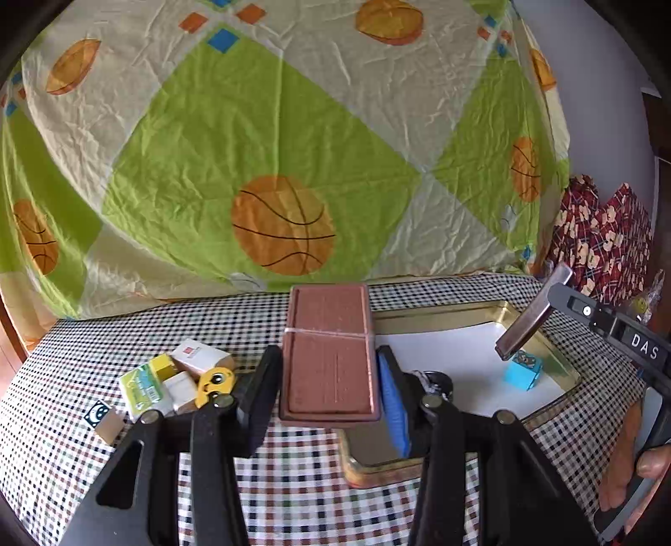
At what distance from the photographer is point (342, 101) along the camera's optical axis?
301 mm

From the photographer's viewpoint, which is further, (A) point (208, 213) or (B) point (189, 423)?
(A) point (208, 213)

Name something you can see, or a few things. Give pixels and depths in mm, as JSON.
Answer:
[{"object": "brown flat case", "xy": [329, 353], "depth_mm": 109}, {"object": "gold tray", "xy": [482, 313], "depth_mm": 340}]

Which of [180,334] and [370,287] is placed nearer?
[180,334]

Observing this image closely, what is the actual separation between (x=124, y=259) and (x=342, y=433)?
429mm

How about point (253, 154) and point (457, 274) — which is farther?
point (457, 274)

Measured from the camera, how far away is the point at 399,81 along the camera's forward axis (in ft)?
0.980

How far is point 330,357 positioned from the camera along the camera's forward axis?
0.354 ft

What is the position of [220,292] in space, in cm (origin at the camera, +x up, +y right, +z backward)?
(-1.0, -19.0, -42.5)

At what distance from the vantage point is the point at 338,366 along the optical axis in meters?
0.105

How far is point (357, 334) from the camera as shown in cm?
11.5

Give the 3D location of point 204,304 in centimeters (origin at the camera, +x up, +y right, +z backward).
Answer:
(-3.0, -22.1, -42.1)

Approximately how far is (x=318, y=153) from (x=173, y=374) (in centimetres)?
34.7

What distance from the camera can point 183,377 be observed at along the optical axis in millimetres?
244

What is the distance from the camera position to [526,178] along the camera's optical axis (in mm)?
419

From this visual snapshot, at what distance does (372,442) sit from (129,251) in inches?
17.65

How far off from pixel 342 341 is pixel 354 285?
34 mm

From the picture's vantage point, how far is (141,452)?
5.0cm
